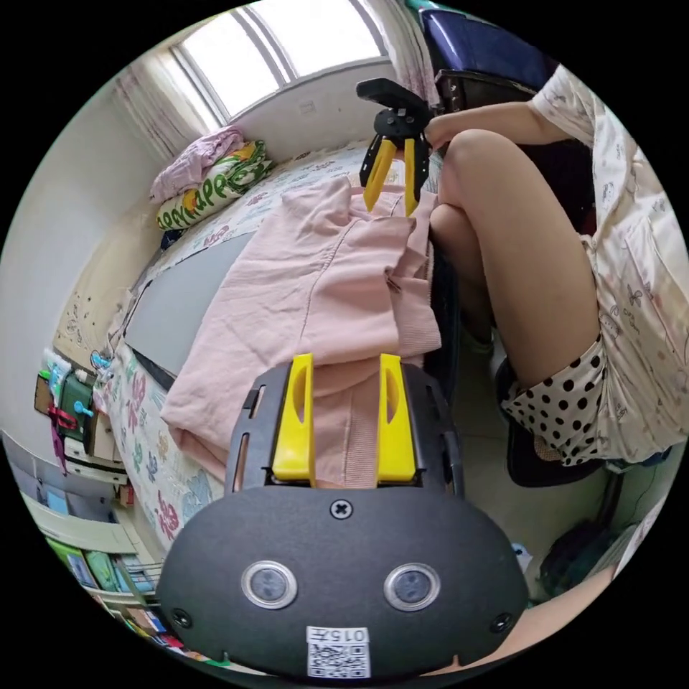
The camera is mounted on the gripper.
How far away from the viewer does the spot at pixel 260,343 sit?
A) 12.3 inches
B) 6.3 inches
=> A) 12.3 inches
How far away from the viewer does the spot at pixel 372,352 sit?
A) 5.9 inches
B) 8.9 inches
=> B) 8.9 inches
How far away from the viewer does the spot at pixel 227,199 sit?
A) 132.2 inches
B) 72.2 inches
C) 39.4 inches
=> C) 39.4 inches
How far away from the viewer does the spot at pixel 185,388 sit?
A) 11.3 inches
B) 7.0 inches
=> A) 11.3 inches
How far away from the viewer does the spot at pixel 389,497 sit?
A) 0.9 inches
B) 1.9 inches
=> B) 1.9 inches
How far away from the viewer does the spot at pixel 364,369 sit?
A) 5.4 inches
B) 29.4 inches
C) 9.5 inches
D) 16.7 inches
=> C) 9.5 inches
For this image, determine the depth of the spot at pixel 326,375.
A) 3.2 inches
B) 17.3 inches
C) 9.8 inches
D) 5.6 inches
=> C) 9.8 inches
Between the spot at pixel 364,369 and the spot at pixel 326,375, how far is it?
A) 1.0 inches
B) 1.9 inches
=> B) 1.9 inches
